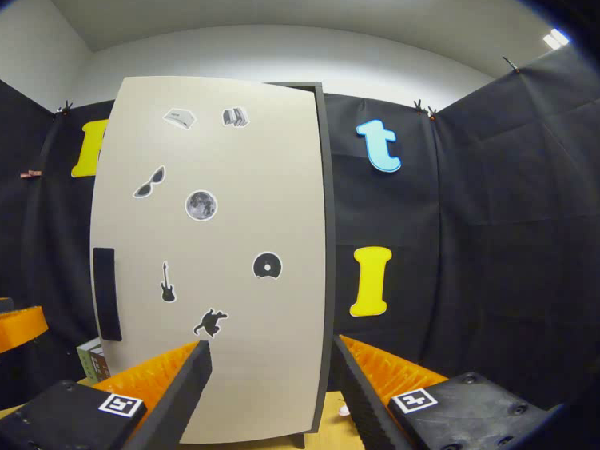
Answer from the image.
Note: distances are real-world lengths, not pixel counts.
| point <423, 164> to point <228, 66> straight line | 39.8 inches |
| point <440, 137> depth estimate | 37.7 inches |
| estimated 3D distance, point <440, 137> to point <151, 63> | 58.4 inches |
